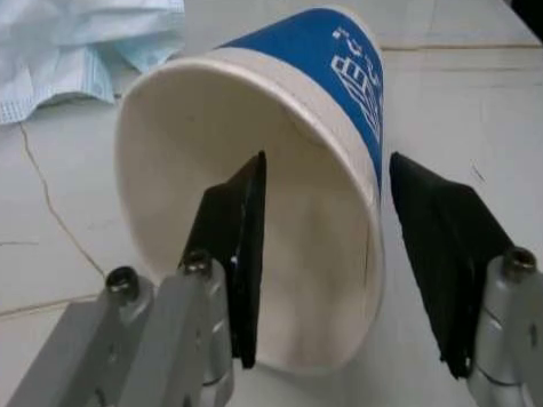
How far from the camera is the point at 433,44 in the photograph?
30.3cm

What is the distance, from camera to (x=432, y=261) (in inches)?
4.18

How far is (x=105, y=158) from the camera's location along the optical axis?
21.0 cm

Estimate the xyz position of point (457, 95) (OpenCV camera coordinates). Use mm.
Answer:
(134, -58, 256)

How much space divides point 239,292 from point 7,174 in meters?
0.172

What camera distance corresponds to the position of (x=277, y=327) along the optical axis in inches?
5.74

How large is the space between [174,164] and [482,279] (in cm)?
10.6

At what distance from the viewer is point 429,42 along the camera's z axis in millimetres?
303

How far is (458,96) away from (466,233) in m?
0.191

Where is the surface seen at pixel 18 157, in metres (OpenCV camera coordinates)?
(-0.139, -0.019, 0.210)

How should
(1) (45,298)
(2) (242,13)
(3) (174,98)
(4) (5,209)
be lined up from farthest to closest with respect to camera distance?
(2) (242,13), (4) (5,209), (1) (45,298), (3) (174,98)

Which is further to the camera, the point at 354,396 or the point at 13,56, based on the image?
the point at 13,56

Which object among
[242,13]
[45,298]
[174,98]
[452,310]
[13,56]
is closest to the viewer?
[452,310]

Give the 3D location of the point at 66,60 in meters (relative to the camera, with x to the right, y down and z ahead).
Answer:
(-0.133, -0.070, 0.246)

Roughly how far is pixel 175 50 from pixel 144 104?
0.529 ft

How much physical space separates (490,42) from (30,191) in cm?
34.9

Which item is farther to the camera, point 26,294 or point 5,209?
point 5,209

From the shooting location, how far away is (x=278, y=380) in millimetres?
138

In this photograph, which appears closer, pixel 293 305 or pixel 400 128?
pixel 293 305

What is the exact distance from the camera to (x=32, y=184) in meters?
0.197

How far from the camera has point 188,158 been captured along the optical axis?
0.476 feet

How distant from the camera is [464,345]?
0.313 feet

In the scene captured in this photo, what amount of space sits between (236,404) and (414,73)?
22.3 centimetres
